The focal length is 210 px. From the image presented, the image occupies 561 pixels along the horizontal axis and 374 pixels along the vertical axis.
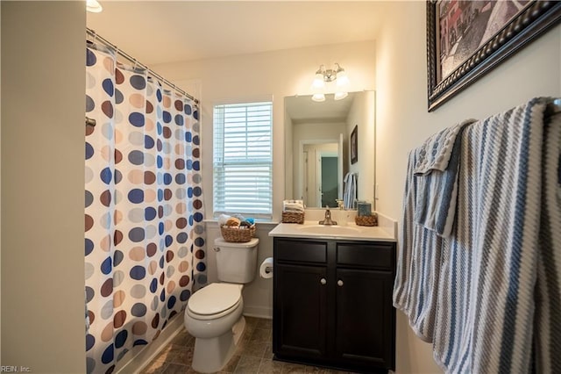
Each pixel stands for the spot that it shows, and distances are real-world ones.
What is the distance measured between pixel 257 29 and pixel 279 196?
1417mm

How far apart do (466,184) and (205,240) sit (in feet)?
6.77

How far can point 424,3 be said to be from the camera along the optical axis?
954 millimetres

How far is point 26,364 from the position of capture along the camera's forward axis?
474mm

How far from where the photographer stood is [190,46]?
75.4 inches

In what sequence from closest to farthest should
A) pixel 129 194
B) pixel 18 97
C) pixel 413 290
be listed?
1. pixel 18 97
2. pixel 413 290
3. pixel 129 194

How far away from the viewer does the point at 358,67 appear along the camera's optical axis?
6.10 ft

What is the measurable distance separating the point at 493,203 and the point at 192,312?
5.34 feet

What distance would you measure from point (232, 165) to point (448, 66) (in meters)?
1.74

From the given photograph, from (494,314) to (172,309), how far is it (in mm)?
1924

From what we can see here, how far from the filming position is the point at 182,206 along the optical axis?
5.93ft

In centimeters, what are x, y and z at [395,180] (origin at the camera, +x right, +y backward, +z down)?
(73, -132, -4)

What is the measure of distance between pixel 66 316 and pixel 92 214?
0.73 meters

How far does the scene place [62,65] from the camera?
0.55m

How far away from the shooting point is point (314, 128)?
1.97 meters

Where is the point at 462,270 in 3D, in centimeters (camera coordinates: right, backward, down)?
(47, -54, 22)

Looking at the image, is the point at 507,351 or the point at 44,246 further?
the point at 44,246

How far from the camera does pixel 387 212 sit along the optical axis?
1.51 metres

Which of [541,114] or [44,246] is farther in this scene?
[44,246]

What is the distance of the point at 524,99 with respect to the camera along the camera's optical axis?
495 mm

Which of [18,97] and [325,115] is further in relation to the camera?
[325,115]

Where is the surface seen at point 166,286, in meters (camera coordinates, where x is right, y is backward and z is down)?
(-0.88, -1.60, 0.77)

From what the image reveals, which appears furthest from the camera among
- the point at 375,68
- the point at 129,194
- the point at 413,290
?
the point at 375,68
